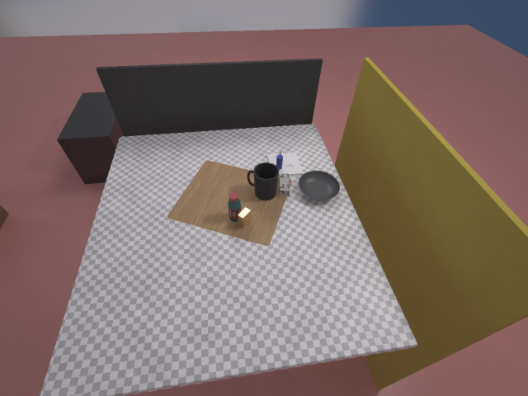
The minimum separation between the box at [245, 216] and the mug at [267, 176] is 10 cm.
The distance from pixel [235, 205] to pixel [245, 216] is 5 cm.
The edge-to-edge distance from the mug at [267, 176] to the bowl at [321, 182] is 9 cm.
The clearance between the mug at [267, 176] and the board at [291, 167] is 5 cm.
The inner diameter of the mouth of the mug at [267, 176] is 8 cm.
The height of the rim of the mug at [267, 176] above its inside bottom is 11 cm.
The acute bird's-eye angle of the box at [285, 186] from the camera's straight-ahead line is 0°.
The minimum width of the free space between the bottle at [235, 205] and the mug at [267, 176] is 10 cm.
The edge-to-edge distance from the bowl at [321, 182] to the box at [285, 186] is 4 cm.
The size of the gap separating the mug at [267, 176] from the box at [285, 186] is 1 cm.
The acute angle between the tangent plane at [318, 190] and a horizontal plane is 0°.
